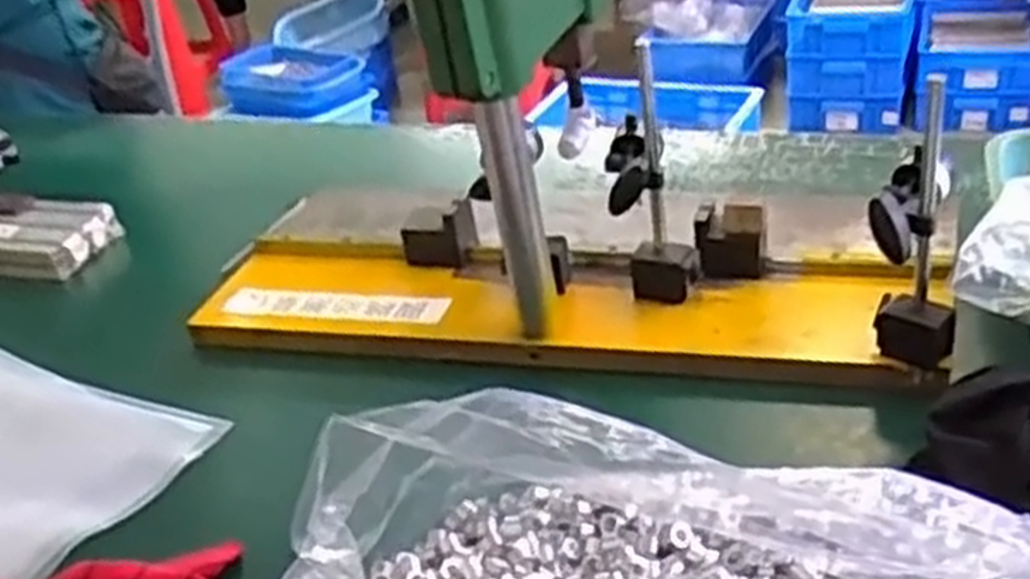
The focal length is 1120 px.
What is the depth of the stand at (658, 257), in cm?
82.3
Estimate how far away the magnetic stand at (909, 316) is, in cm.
72.6
